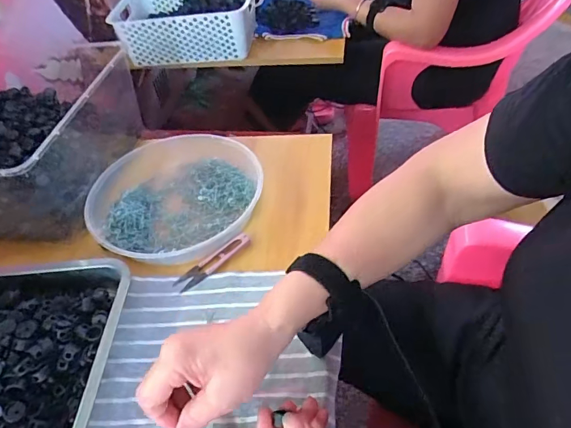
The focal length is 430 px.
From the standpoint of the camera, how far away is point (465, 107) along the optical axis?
1079 millimetres

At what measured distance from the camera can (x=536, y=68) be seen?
1837 millimetres

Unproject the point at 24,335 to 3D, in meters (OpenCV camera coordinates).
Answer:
(-0.251, 0.117, 0.415)

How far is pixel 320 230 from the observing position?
0.641 m

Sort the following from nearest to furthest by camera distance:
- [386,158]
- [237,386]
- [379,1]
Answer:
[237,386] → [379,1] → [386,158]

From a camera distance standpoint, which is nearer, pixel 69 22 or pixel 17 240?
pixel 17 240

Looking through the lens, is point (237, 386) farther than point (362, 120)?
No

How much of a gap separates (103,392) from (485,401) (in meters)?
0.384

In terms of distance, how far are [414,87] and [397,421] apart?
0.737 meters

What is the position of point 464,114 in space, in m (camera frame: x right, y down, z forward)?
(0.454, -0.252, 1.093)

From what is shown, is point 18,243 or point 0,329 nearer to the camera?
point 0,329

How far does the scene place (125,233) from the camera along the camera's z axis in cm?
54.3

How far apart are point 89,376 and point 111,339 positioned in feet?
0.127

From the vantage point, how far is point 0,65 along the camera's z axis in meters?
0.759

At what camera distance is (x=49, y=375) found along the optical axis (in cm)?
40.8

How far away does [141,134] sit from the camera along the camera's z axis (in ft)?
2.323

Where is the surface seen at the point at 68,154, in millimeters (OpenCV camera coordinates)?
(-318, -88, 633)

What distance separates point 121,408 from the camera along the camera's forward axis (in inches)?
16.03

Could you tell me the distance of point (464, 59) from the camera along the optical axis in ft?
2.960

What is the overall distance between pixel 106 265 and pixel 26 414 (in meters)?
0.161

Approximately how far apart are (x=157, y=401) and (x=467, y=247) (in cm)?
41.5

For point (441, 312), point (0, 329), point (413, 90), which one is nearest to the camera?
point (0, 329)

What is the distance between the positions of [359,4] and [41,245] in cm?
77.7
